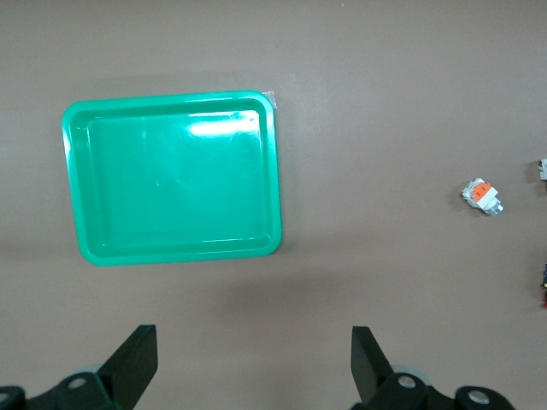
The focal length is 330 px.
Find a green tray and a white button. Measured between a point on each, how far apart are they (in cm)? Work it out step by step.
Green tray: pixel (170, 175), depth ≈ 54.9 cm
White button: pixel (482, 196), depth ≈ 53.0 cm
Difference in the image plane ≈ 50.9 cm
Depth difference = 54.9 - 53.0 = 1.9 cm
Straight-line distance = √(difference in the image plane² + depth difference²) = √(50.9² + 1.9²) = 50.9 cm
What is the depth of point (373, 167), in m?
0.552
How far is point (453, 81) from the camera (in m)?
0.536
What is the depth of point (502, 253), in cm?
57.2
